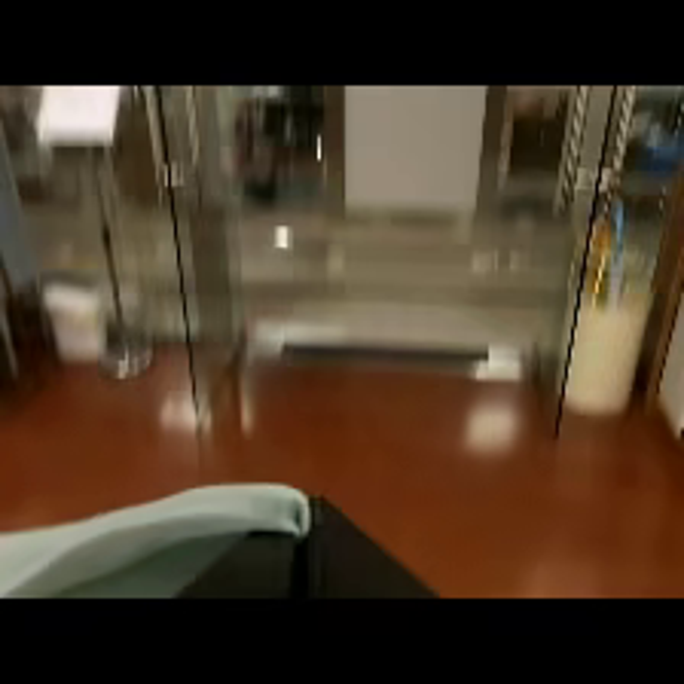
### Along the viewing direction, how far away is pixel (285,563)?
14.8 cm

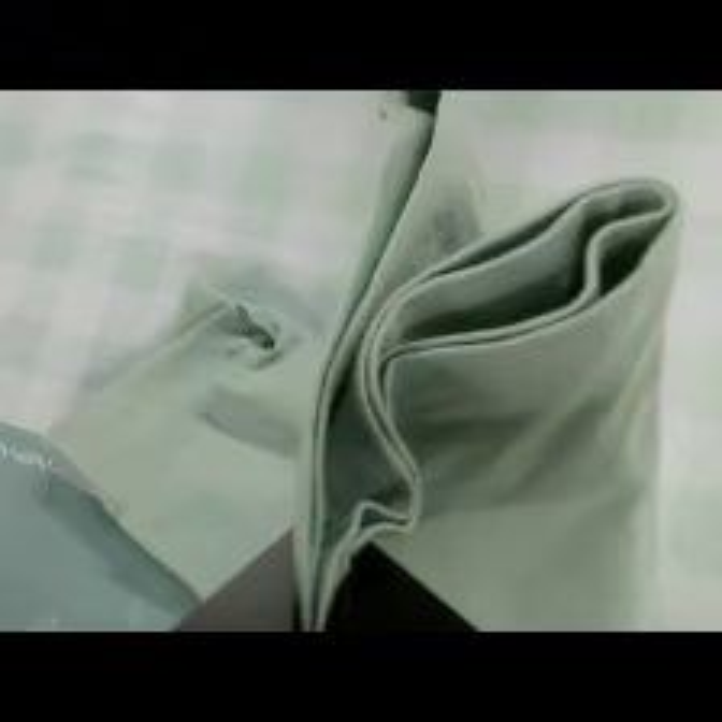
### Along the viewing direction, how far away is pixel (153,278)?
53.8 cm

